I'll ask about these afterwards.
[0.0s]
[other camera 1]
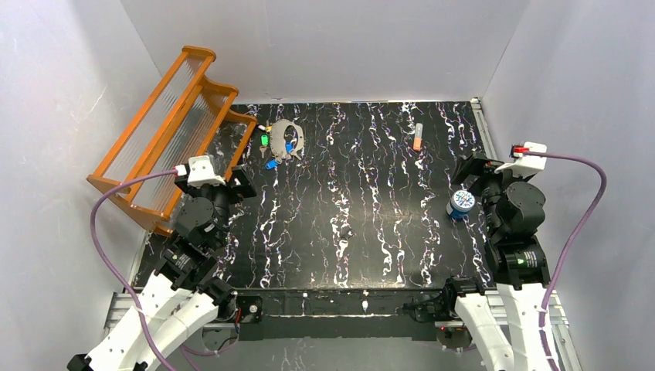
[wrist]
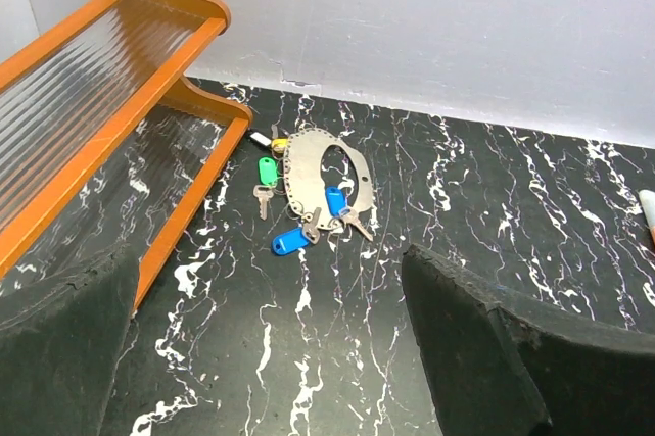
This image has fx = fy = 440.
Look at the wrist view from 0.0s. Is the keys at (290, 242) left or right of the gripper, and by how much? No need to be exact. right 2 centimeters
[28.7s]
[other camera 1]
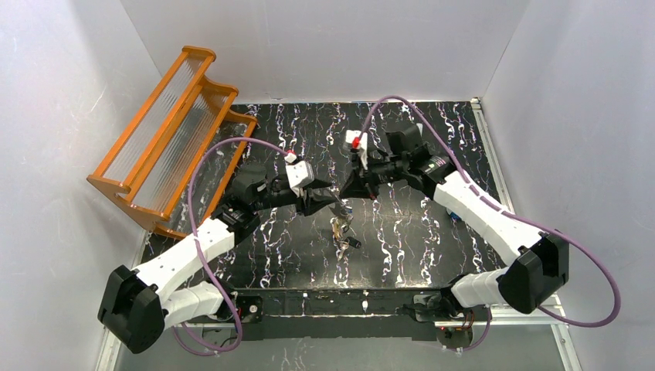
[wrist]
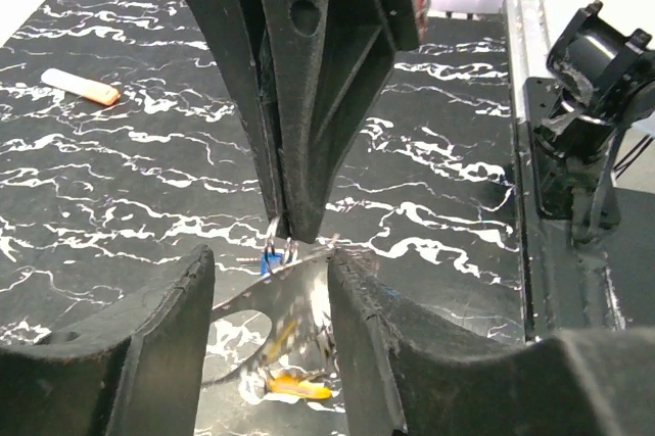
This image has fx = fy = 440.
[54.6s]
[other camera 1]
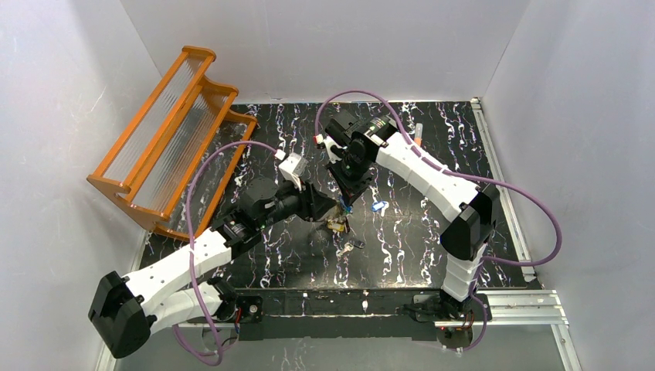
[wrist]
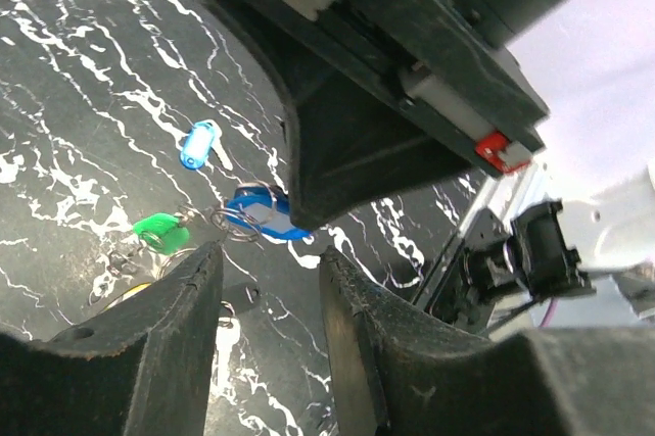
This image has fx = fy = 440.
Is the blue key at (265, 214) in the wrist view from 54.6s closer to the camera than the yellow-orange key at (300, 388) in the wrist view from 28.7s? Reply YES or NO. YES
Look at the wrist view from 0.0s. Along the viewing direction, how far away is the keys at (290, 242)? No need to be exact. about 50 centimeters
